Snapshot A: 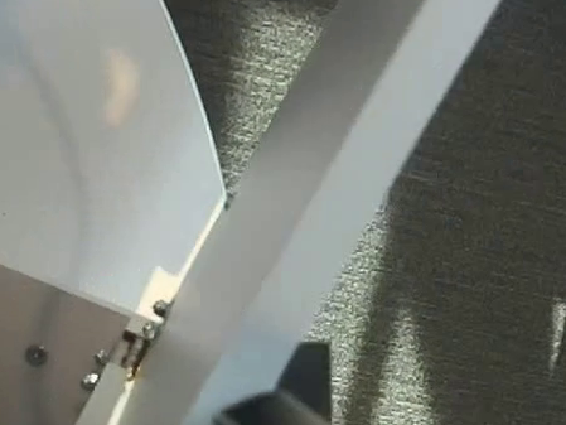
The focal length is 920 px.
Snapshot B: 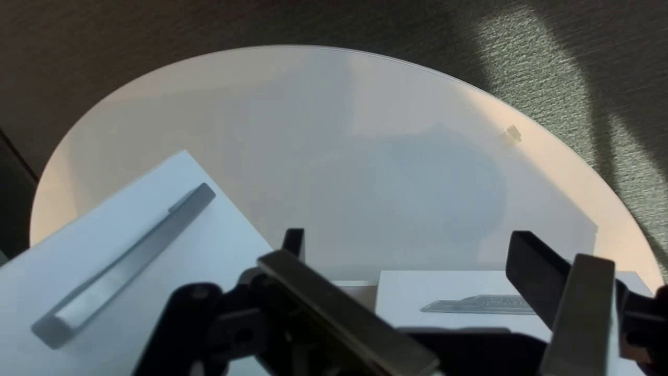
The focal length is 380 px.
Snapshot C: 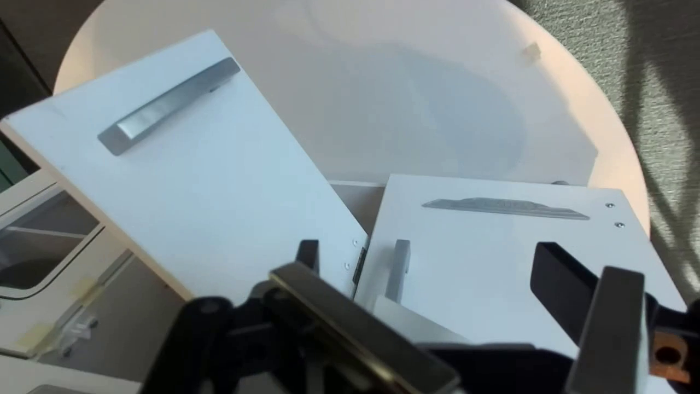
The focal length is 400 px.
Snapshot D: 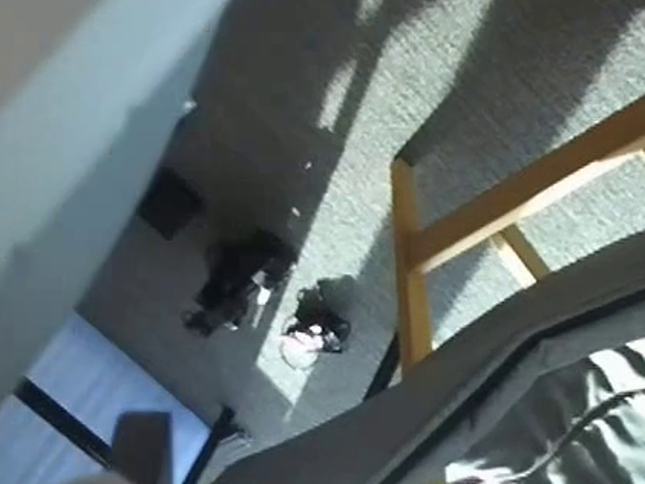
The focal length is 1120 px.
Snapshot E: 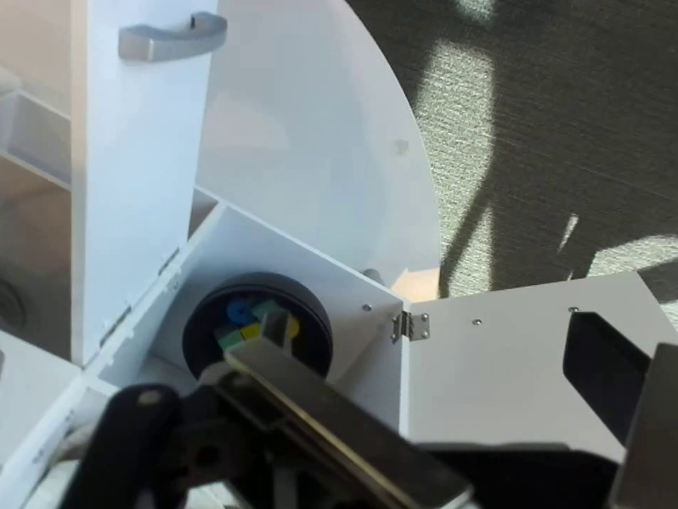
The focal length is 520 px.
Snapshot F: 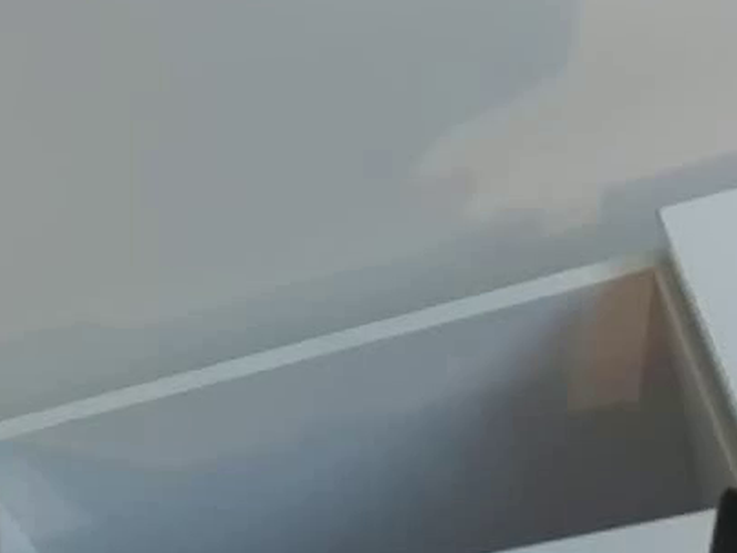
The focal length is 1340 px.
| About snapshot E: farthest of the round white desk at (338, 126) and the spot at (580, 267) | The spot at (580, 267). |
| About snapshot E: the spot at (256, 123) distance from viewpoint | 60.8cm. |
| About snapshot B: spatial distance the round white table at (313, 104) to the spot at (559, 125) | 93.3cm. |
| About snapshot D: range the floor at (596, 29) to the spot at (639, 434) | 57.4cm. |
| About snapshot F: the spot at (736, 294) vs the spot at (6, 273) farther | The spot at (6, 273). |
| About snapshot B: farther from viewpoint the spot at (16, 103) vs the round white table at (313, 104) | The spot at (16, 103). |
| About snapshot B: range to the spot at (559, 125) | 108.3cm. |
